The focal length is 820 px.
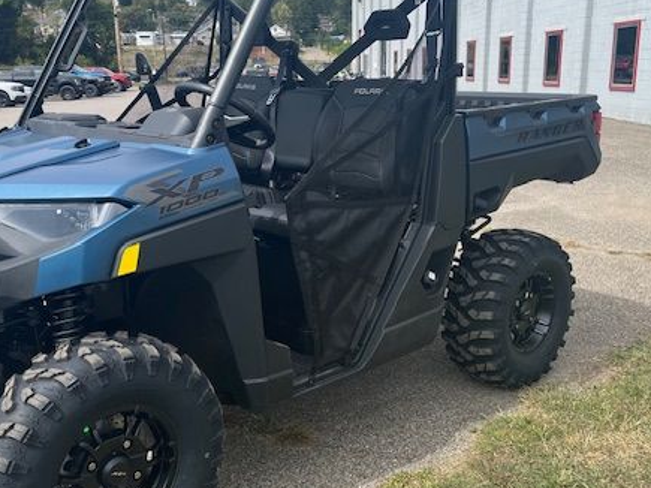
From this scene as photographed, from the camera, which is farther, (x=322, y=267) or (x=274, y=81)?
(x=274, y=81)

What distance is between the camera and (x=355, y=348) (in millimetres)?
3547

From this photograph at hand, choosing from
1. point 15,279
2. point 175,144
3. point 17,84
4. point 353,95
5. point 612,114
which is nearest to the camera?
point 15,279

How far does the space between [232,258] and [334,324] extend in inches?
27.7

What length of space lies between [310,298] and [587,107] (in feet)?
8.09

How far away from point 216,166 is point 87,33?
1.52 meters

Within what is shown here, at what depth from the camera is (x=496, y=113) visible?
4.11m

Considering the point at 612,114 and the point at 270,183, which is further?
the point at 612,114

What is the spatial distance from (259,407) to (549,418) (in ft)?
5.00

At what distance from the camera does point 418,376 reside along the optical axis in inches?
178

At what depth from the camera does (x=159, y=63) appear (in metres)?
4.24

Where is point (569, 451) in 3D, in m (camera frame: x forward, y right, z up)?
(3.59, 1.05, -0.89)

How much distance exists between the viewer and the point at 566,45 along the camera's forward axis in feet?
70.3

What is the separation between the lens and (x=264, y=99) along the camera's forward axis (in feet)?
14.1

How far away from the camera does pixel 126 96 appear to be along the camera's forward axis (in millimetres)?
4163

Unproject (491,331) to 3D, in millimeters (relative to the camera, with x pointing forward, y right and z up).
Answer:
(4089, 815, -431)

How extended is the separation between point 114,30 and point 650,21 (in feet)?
51.5

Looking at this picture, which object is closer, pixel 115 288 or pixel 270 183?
pixel 115 288

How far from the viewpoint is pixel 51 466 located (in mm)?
2467

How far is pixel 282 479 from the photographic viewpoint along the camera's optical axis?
3431mm

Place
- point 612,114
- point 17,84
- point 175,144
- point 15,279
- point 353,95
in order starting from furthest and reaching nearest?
point 17,84 → point 612,114 → point 353,95 → point 175,144 → point 15,279

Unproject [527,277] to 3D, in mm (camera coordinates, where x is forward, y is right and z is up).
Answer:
(4214, 1020, -170)

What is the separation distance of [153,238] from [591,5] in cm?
1957
